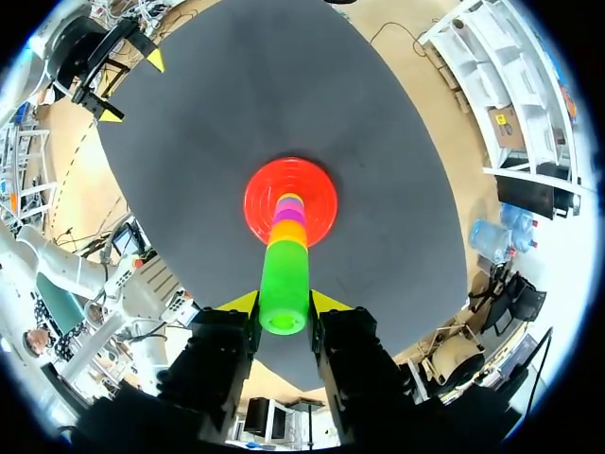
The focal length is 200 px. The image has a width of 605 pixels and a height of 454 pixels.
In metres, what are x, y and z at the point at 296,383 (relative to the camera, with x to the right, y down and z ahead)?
(0.019, 0.565, 0.523)

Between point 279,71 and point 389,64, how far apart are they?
112.9 cm

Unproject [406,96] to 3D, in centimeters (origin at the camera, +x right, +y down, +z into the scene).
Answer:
(24.5, -26.3, 30.8)

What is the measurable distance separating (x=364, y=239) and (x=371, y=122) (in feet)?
0.776

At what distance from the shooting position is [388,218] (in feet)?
1.240

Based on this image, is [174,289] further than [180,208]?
Yes

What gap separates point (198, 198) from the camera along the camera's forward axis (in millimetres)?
376

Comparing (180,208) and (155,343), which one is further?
(155,343)

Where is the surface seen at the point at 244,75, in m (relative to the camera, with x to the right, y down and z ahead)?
(-0.092, -0.287, 0.310)

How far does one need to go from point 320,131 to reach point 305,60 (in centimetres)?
16.1

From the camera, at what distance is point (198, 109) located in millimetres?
328

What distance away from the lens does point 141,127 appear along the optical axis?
0.333 m

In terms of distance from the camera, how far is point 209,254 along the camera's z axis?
407 mm

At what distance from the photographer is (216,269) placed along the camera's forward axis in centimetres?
41.6

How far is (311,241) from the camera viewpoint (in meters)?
0.369

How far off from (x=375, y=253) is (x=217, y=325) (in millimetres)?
388

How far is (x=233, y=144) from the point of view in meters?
0.348

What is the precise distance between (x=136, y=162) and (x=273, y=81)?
1.174 feet

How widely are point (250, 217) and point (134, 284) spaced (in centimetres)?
46.7

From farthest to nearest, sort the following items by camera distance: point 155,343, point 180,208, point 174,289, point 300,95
point 174,289 → point 155,343 → point 180,208 → point 300,95

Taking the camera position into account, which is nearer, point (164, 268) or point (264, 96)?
point (264, 96)

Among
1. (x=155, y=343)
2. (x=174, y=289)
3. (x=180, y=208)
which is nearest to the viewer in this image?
(x=180, y=208)

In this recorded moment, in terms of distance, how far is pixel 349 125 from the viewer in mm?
335
